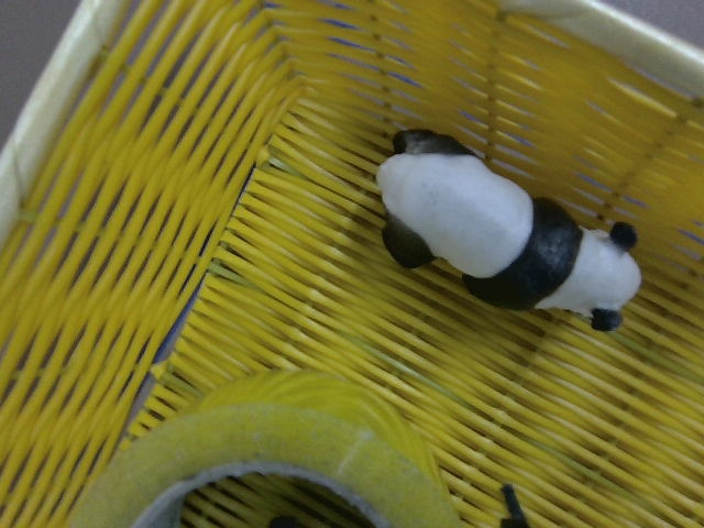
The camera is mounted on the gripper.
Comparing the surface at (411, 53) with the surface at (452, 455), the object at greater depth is the surface at (452, 455).
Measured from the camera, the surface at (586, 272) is 0.134 m away.
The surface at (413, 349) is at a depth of 0.178 m.
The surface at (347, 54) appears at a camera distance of 0.159 m.
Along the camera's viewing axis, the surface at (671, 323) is 0.170 m out.
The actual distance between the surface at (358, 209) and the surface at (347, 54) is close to 0.050 m.
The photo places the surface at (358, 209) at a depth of 0.177 m.
